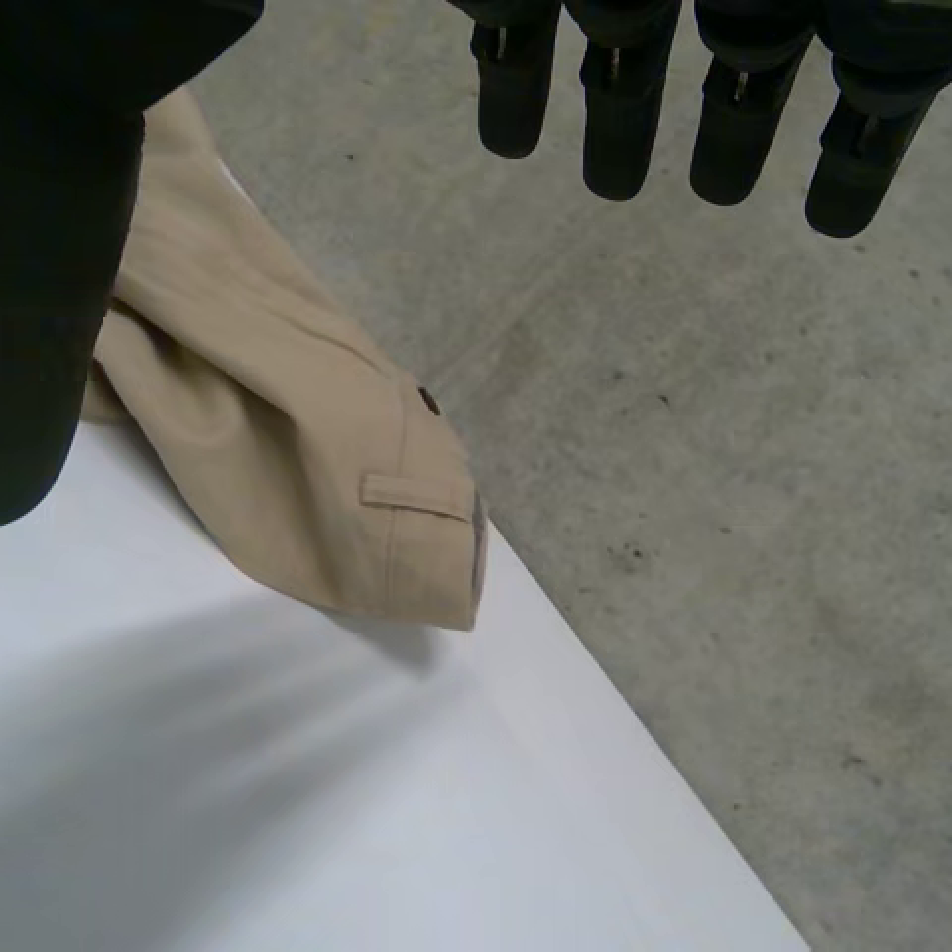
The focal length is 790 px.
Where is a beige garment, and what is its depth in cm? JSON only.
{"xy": [322, 471], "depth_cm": 34.7}
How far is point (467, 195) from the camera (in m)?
0.642
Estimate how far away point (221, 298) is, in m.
0.360
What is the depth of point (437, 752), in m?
0.377
